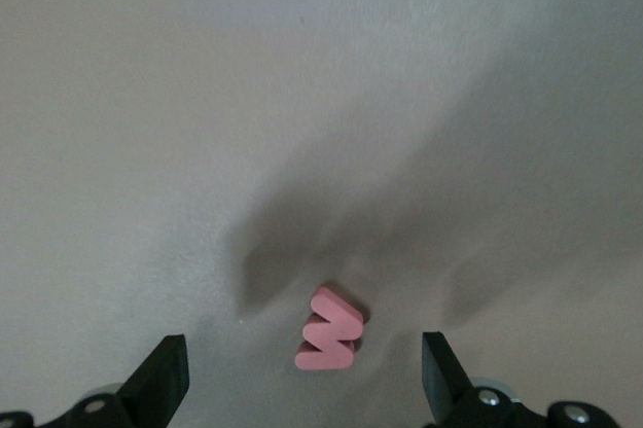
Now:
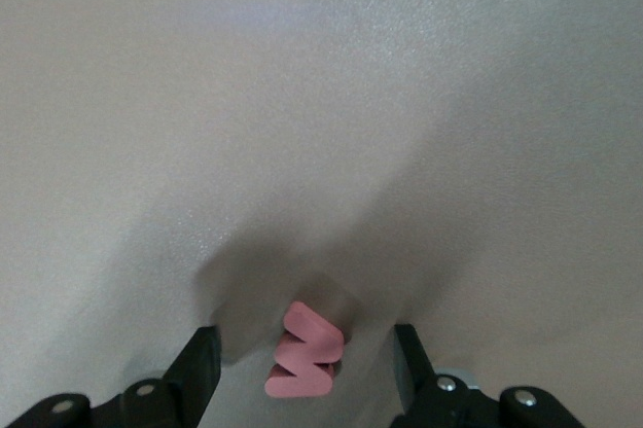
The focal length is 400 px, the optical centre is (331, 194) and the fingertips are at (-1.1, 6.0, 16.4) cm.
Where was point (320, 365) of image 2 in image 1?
[343, 342]
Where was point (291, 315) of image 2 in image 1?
[317, 298]
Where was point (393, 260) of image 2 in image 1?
[407, 251]
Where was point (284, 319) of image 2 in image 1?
[311, 301]
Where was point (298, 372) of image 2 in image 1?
[324, 348]
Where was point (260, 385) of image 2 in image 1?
[291, 358]
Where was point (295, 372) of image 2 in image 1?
[321, 348]
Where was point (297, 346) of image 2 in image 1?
[322, 326]
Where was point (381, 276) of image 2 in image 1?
[396, 264]
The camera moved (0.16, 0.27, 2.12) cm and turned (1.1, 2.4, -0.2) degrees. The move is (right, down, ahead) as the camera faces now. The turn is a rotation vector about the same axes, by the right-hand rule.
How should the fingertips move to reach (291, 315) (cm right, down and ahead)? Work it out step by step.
Match in image 1: (317, 298)
Lens distortion: small, but the shift is too small to rely on once the turn is undone
Estimated depth ≈ 14.4 cm
Right of the camera = (x - centre x) × depth / focal length = (291 - 331) × 14.4 / 400 = -1.4 cm
Down from the camera = (y - centre y) × depth / focal length = (315 - 194) × 14.4 / 400 = 4.4 cm
Offset = (right, down, depth) - fingertips = (-1.4, 4.4, 14.4) - (-1.1, 6.0, 16.4) = (-0.3, -1.6, -2.0) cm
Would closing now pinch that exact spot? no
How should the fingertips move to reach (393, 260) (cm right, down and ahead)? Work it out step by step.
Match in image 1: (407, 251)
Lens distortion: small
With the camera's turn undone = (407, 251) rotated by (-1.1, -2.4, 0.2) degrees = (390, 259)
Parallax in x = 390 - 393 = -3 px, too small to triangulate
Estimated depth ≈ 14.6 cm
Right of the camera = (x - centre x) × depth / focal length = (393 - 331) × 14.6 / 400 = 2.3 cm
Down from the camera = (y - centre y) × depth / focal length = (260 - 194) × 14.6 / 400 = 2.4 cm
Offset = (right, down, depth) - fingertips = (2.3, 2.4, 14.6) - (-1.1, 6.0, 16.4) = (3.4, -3.6, -1.8) cm
Would closing now pinch that exact spot? no
